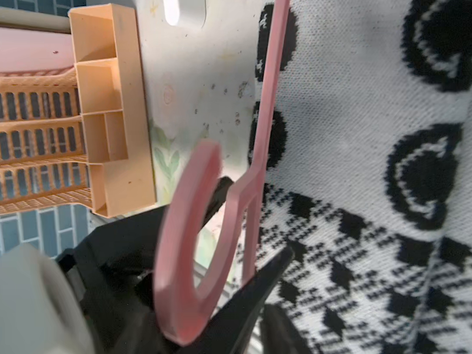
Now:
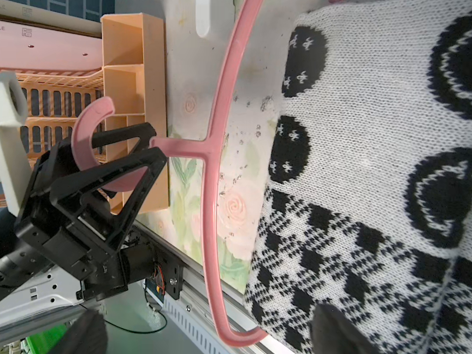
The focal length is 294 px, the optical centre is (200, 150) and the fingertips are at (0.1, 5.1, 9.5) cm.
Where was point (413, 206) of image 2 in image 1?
[394, 189]
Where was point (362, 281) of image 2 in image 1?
[346, 270]
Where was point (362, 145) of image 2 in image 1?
[339, 127]
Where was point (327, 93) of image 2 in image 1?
[300, 74]
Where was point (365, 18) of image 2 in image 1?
out of view
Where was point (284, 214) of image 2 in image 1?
[265, 204]
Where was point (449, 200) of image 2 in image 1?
[430, 180]
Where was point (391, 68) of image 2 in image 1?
[364, 42]
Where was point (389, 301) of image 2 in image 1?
[375, 288]
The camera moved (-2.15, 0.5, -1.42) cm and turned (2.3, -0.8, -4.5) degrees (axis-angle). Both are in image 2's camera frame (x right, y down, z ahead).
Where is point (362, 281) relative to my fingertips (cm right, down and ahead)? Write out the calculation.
In image 1: (346, 270)
Lens distortion: small
Corrected for the turn = (346, 270) rotated by (-2.3, 0.8, 4.5) degrees = (343, 297)
Parallax in x = 343 − 362 = -19 px
Pixels from centre = 343 − 200 = 143 px
Depth = (focal length × move right − pixels from centre × move ahead) / parallax = (294 × (-2.15) − 143 × (-1.42)) / (-19) = (-632.1 − (-203.06)) / (-19) = -429.04 / (-19) = 22.6 cm
Right of the camera ≈ 12.4 cm
Down from the camera ≈ 9.4 cm
Offset = (right, down, depth) − fingertips = (12.4, 9.4, 22.6) − (0.1, 5.1, 9.5) = (12.3, 4.3, 13.1) cm
Is that point where the fingertips would close? no
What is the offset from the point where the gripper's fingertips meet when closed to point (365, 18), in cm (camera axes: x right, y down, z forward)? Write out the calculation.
In image 1: out of view, so can't triangulate
Estimated depth ≈ 21.0 cm
Right of the camera ≈ 11.8 cm
Down from the camera ≈ -8.8 cm
Offset = (right, down, depth) − fingertips = (11.8, -8.8, 21.0) − (0.1, 5.1, 9.5) = (11.7, -13.9, 11.5) cm
Is that point where the fingertips would close? no
